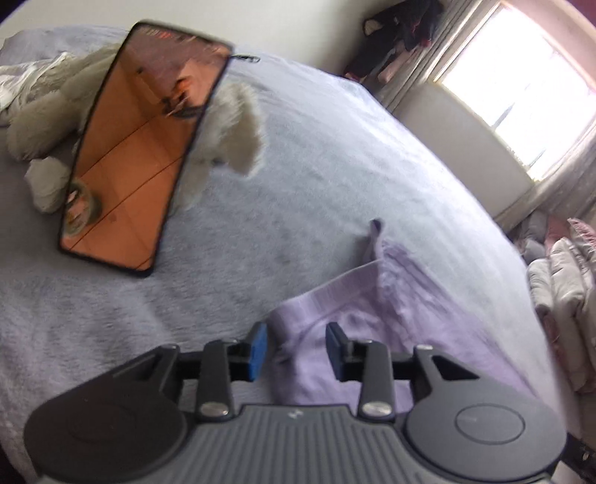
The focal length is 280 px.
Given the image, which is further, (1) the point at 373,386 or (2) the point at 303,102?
(2) the point at 303,102

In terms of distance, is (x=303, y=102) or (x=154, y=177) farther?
(x=303, y=102)

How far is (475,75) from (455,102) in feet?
1.39

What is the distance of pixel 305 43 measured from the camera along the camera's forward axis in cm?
158.5

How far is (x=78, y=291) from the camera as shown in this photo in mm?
122

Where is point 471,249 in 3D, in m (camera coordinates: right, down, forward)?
(0.438, -0.032, 0.594)

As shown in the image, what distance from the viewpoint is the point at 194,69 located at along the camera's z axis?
130 mm

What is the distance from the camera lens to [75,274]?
126 millimetres

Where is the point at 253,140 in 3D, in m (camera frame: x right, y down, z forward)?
(-0.032, -0.092, 0.195)

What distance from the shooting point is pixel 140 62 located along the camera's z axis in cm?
11.5

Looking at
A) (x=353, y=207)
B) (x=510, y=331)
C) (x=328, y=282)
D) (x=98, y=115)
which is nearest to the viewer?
(x=98, y=115)

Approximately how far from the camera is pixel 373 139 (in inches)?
27.73

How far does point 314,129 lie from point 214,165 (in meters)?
0.30

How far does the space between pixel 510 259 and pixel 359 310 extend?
3.664ft

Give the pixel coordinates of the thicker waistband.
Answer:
(317, 301)

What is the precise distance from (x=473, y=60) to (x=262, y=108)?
2669mm

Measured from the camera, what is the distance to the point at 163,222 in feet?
0.50

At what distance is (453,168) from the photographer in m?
2.16
